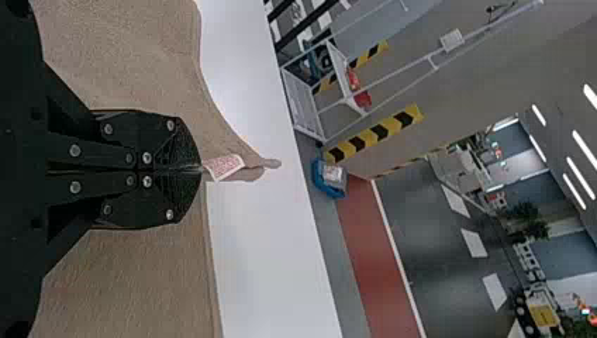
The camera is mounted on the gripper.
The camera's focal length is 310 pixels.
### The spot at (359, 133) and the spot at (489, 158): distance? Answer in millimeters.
About 10991 millimeters apart.

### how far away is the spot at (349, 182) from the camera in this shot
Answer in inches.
It's about 104.7 inches away.

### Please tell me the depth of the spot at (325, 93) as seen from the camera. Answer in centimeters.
Looks like 256.7 centimeters.

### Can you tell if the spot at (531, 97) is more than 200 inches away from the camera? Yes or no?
No

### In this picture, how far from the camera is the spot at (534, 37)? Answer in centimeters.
Roughly 170.6 centimeters.

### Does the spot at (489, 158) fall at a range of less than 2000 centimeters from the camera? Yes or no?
Yes

